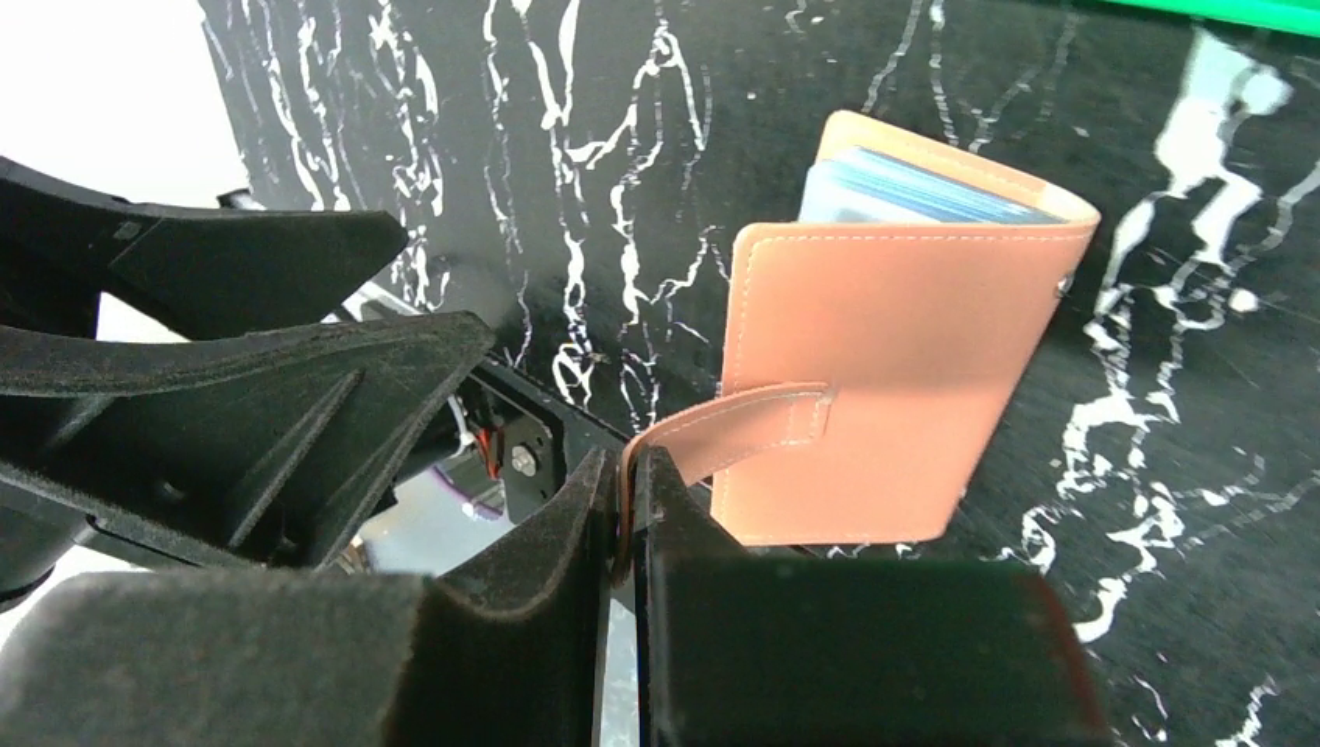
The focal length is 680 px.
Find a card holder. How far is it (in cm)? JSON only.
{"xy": [891, 315], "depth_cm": 15.4}
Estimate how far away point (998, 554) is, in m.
0.214
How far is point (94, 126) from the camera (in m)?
0.471
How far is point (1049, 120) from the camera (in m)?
0.157
